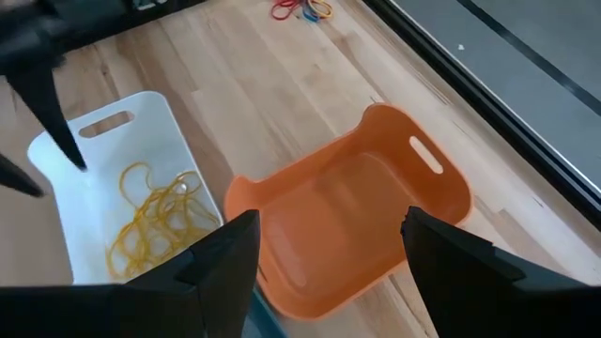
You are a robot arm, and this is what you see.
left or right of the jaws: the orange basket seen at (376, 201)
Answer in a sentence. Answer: To grasp the orange basket seen at (376, 201), the jaws have to slide right.
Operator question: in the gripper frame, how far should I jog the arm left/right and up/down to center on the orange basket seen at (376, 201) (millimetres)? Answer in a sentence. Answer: The alignment correction needed for the orange basket seen at (376, 201) in the gripper's own frame is 68 millimeters to the right and 103 millimeters down.
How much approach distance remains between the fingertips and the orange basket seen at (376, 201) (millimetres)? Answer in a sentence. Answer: The approach-axis offset between the TCP and the orange basket seen at (376, 201) is 222 millimeters.
